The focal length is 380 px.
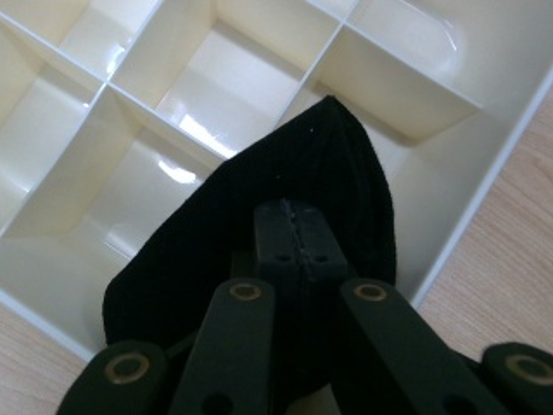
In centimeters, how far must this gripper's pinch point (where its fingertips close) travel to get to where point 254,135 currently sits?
7.5

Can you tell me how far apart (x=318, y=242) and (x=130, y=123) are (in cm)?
11.0

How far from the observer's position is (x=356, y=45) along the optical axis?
13.8cm

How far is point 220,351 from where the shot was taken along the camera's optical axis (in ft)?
0.180

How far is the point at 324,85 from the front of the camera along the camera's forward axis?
0.178 metres

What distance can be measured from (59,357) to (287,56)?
17.3cm

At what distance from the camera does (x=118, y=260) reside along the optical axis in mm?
165

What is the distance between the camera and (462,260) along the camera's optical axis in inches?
7.08

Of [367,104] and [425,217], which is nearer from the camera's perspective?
[425,217]

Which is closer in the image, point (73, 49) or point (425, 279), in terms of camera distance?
point (425, 279)

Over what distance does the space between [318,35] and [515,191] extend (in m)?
0.119

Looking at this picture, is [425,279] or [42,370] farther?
[42,370]

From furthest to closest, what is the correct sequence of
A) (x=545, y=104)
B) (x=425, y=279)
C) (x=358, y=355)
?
(x=545, y=104) > (x=425, y=279) > (x=358, y=355)

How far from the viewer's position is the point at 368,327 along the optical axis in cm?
6.2

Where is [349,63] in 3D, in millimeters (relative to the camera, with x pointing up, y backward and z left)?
(57, -151, -29)

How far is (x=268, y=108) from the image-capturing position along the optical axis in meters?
0.177

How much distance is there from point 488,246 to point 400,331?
144mm

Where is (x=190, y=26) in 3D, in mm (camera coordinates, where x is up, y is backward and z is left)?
(77, -158, 37)

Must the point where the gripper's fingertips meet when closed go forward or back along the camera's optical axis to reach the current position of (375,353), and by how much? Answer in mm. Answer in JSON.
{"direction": "back", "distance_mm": 55}

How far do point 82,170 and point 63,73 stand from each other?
62 millimetres

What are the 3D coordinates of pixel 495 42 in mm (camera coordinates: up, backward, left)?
(71, -167, -94)

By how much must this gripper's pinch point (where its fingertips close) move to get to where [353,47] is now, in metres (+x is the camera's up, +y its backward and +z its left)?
(0.066, -0.028, -0.027)

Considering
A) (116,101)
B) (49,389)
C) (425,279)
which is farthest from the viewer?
(49,389)

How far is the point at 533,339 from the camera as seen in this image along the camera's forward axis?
0.588 feet

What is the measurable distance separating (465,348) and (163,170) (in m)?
0.161

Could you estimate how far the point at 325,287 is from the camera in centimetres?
7.8

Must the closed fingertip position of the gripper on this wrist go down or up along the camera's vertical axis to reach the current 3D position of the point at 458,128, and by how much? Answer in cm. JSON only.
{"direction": "up", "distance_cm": 3.6}
